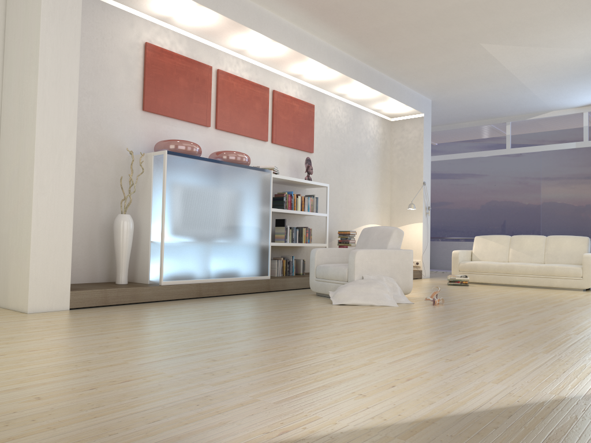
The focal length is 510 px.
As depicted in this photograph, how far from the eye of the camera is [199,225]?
18.5ft

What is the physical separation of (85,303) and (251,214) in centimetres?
231

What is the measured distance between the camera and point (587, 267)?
766 centimetres

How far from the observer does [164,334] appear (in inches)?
133

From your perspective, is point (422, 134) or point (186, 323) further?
point (422, 134)

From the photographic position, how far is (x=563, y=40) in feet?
23.8

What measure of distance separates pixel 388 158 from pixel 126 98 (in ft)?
19.7

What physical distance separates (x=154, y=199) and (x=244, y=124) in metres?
2.20

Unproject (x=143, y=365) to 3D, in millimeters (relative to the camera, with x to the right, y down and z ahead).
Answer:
(-748, 711, 2526)

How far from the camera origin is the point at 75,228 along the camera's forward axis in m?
5.23

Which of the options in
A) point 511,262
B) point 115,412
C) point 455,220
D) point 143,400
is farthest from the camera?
point 455,220

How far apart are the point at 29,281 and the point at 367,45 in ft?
18.5

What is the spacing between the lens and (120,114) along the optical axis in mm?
5658

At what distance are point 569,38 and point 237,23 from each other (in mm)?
4661

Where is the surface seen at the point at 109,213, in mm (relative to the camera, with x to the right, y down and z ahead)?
(-2008, -84, 5538)

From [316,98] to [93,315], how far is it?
5540 millimetres

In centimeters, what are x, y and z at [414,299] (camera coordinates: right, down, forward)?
(139, 91, 595)

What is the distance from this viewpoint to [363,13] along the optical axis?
6544mm

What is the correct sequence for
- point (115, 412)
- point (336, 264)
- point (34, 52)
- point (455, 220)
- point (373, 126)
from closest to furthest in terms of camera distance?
point (115, 412) < point (34, 52) < point (336, 264) < point (373, 126) < point (455, 220)

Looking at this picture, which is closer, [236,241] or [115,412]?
[115,412]

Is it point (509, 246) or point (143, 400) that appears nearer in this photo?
point (143, 400)

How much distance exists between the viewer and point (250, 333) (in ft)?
11.4

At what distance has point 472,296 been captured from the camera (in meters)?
6.53
